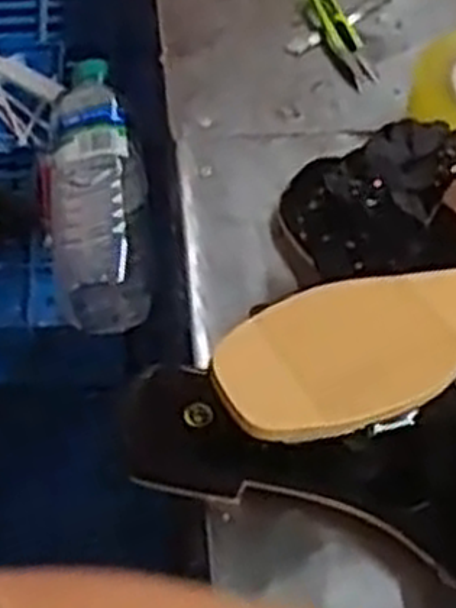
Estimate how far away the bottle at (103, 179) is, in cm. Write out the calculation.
Edge pixels: (87, 58), (101, 334)
Physical span ≈ 18.8 cm
Span in the image = √((101 - 87)² + (334 - 58)²) = 276 px
Focal length ≈ 1100 px
Depth = focal length · physical span / span in the image = 1100 · 18.8 / 276 = 74.9 cm
